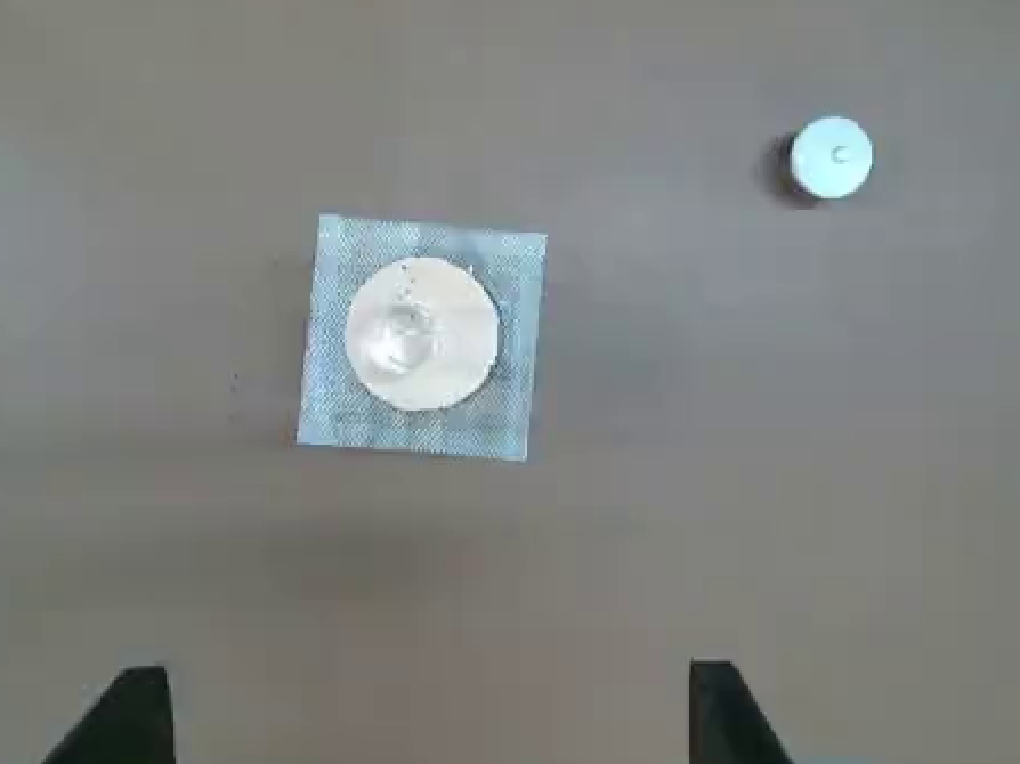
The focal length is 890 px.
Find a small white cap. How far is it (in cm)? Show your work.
Position in the image: (831, 160)
Edge pixels: (790, 158), (872, 158)
Apparent size = 872 − 790 = 82 px
True size ≈ 5.2 cm
Depth = focal length × true size / apparent size = 890 × 5.2 / 82 = 56.4 cm
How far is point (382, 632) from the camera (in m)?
0.612
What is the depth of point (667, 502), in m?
0.602
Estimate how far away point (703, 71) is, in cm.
58.9
